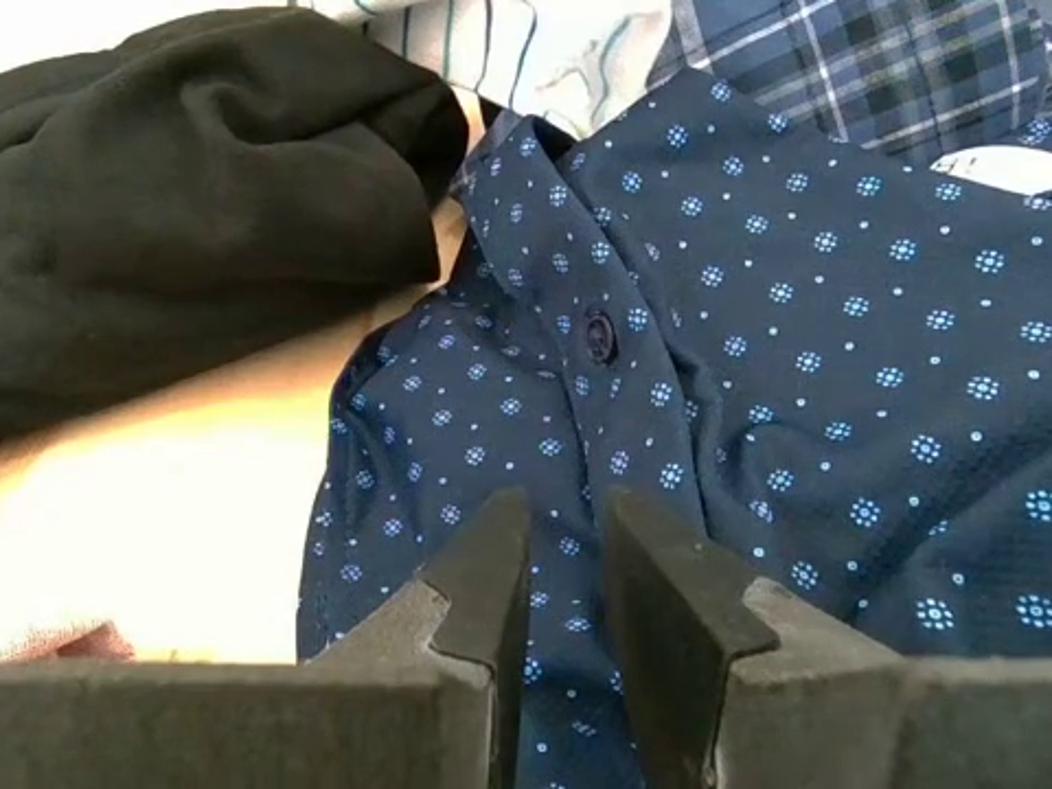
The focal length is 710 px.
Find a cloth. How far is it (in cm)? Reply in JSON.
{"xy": [79, 222], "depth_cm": 18.7}
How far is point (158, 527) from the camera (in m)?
0.193
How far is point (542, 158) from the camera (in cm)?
18.4
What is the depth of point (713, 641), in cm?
6.2
